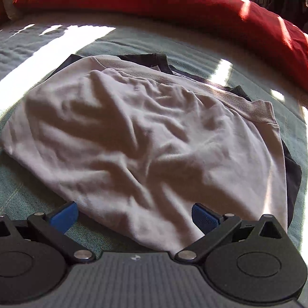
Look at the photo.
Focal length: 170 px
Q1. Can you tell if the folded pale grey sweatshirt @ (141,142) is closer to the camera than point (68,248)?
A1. no

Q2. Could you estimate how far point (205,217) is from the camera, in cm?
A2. Close to 10.7 centimeters.

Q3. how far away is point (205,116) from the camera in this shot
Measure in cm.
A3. Looks like 23.8 centimeters.

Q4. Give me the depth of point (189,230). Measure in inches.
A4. The camera is 6.8 inches from point (189,230).

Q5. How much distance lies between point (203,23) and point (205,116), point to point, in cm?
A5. Roughly 38.0 centimeters.

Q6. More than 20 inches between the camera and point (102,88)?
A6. no

